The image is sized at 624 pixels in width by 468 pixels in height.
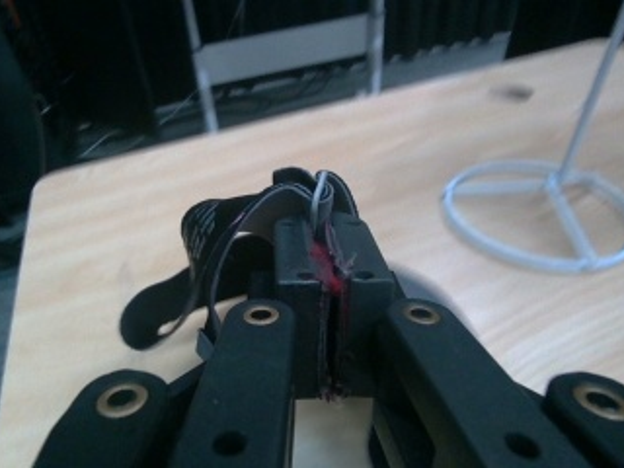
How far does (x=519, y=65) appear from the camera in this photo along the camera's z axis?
0.604 metres

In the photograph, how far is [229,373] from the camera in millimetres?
60

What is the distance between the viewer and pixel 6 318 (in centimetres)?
107.8

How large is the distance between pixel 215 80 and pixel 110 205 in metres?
1.424

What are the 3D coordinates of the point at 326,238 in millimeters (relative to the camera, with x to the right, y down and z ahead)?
(3, 1, 103)

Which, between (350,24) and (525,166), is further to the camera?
(350,24)

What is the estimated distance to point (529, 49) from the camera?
148.8cm

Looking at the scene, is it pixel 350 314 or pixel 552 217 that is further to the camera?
pixel 552 217

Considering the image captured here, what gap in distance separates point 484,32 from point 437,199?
2.636m

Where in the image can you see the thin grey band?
(318,195)

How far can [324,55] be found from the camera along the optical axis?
70.47 inches

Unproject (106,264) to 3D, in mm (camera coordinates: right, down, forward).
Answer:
(-162, 24, 321)

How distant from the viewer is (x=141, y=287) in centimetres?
29.9

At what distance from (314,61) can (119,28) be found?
2.565 ft

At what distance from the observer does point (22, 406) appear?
23.0 centimetres

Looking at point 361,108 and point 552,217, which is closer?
point 552,217

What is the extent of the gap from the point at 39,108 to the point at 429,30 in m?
2.027

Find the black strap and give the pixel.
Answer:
(199,233)

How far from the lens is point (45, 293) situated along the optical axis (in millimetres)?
299
